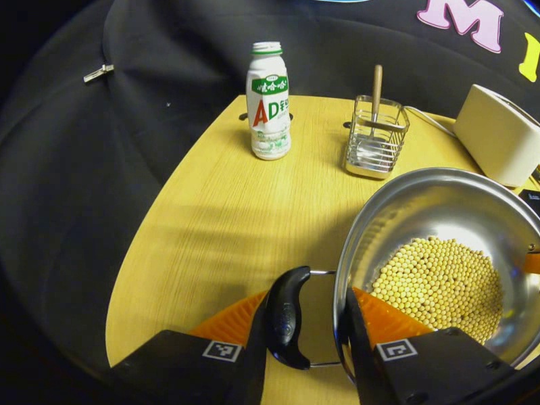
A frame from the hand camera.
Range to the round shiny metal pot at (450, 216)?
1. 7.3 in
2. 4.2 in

1. 7.3 in

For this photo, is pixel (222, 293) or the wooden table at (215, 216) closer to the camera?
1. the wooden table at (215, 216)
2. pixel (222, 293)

2. pixel (222, 293)

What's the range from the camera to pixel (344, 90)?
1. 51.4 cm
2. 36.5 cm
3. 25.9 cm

1. 51.4 cm

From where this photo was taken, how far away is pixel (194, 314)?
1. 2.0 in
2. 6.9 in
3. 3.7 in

2. 6.9 in

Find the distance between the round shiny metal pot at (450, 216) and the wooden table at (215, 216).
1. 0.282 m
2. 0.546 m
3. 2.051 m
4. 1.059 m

1. 0.282 m

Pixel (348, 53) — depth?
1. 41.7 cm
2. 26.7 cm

1. 41.7 cm

